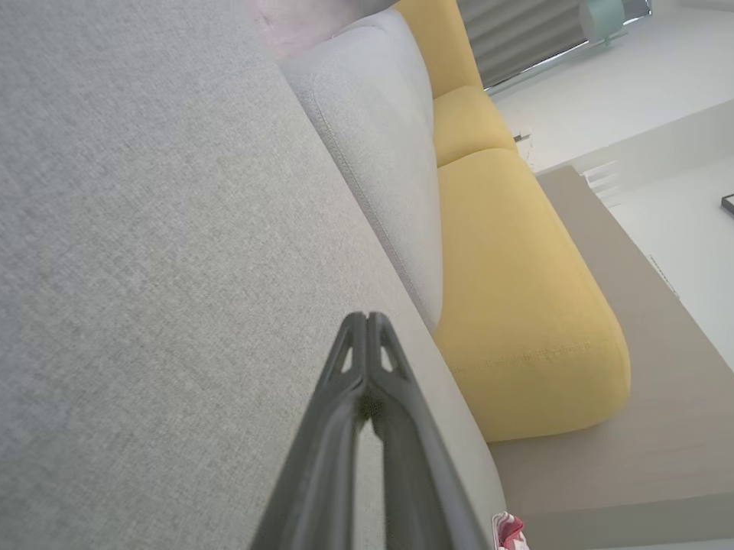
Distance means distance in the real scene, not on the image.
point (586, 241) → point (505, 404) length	849mm
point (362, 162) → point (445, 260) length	534mm
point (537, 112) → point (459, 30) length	739mm
